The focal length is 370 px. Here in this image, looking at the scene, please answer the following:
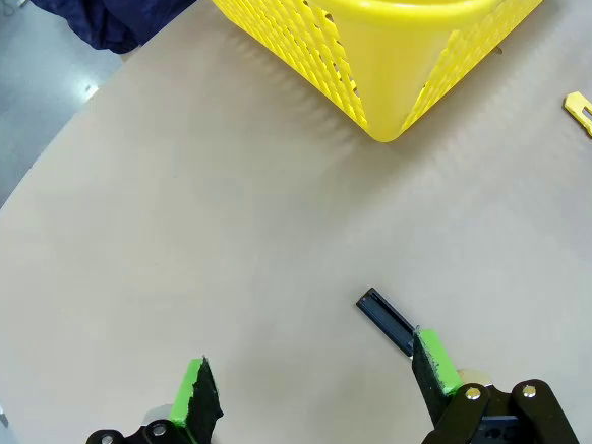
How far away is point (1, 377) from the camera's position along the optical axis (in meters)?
0.282

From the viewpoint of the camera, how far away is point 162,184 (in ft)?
0.910

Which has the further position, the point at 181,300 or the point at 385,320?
the point at 181,300

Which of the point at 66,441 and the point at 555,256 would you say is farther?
the point at 66,441

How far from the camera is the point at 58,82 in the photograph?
58.57 inches

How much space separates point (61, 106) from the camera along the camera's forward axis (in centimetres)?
144.7

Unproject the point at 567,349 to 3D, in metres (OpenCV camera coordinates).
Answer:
(0.200, 0.091, 0.206)

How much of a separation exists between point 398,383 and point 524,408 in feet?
0.525

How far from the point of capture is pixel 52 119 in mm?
1444

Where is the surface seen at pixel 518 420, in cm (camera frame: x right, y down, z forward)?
(6.2, 5.4, 7.8)

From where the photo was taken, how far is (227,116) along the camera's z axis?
277 mm

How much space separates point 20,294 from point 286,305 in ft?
0.889

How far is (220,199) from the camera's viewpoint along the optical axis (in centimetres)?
26.7

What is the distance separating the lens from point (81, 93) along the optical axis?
1435 millimetres

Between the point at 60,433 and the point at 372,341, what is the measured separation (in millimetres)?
304

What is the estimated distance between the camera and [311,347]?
23.9 cm

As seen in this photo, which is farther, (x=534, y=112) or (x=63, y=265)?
(x=63, y=265)

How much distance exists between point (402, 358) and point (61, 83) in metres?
1.924

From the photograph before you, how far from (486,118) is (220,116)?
206 mm

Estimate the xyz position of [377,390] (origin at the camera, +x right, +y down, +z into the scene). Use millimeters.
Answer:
(56, 114, 227)

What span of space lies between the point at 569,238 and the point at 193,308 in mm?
284
